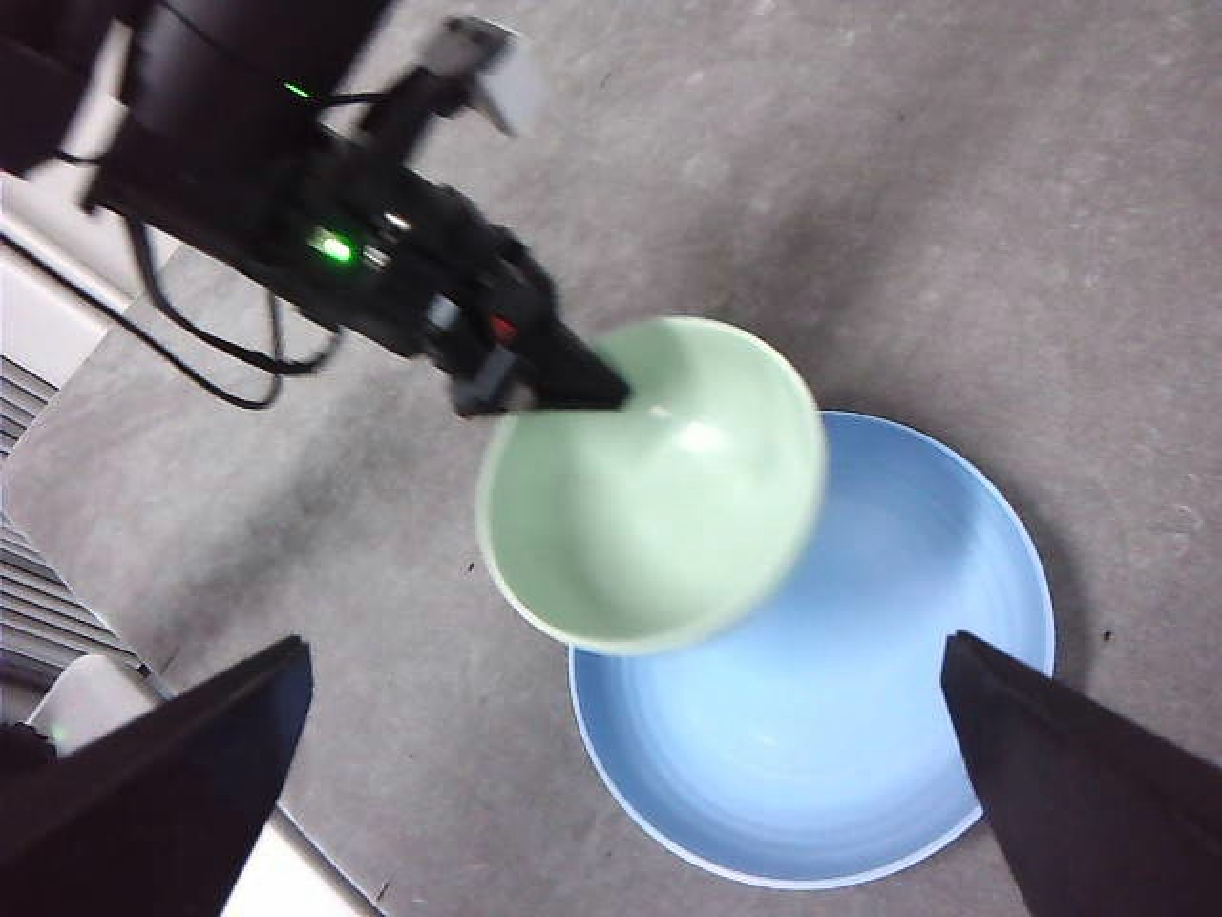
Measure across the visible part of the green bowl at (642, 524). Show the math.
Actual span ~ 14.2 cm
Edge pixels: (516, 607), (796, 373)
Span in pixels = sqrt((796 - 516)**2 + (607 - 373)**2) = 365 px
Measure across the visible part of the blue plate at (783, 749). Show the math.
Actual span ~ 18.8 cm
Edge pixels: (661, 841), (1013, 510)
Span in pixels = sqrt((1013 - 661)**2 + (841 - 510)**2) = 483 px
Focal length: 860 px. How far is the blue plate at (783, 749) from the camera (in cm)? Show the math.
Distance from the camera = focal length * actual span / span in pixels = 860 * 18.8 / 483 = 33.5 cm
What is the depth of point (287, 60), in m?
0.264
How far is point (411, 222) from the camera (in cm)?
29.5
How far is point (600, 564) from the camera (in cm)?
36.8
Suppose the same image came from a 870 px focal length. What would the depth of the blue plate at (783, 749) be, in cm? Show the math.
Distance from the camera = focal length * actual span / span in pixels = 870 * 18.8 / 483 = 33.9 cm
